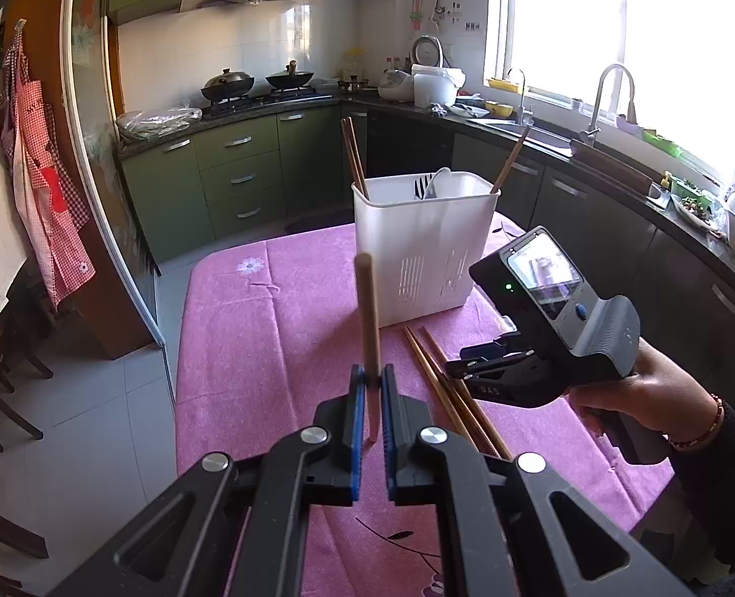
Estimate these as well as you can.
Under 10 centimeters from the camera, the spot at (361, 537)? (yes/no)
no
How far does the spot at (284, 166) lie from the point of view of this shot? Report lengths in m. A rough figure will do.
1.67 meters
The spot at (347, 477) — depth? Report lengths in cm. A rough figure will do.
7 centimeters
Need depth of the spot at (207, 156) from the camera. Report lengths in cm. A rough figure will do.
136 centimeters
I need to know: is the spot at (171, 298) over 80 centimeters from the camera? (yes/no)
yes
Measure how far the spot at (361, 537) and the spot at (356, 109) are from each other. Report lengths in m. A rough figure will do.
1.78 meters
